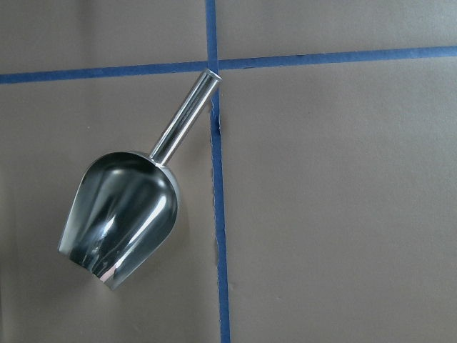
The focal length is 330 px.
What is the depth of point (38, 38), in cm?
34.6
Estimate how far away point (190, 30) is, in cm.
33.9
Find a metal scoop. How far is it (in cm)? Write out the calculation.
Pixel: (121, 214)
Edges: (82, 266), (217, 75)
Size in the image = sqrt((217 - 82)**2 + (266 - 75)**2) = 234 px
Actual size ~ 22.7 cm
Depth = focal length * actual size / size in the image = 330 * 22.7 / 234 = 32.0 cm
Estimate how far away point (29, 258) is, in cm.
35.4
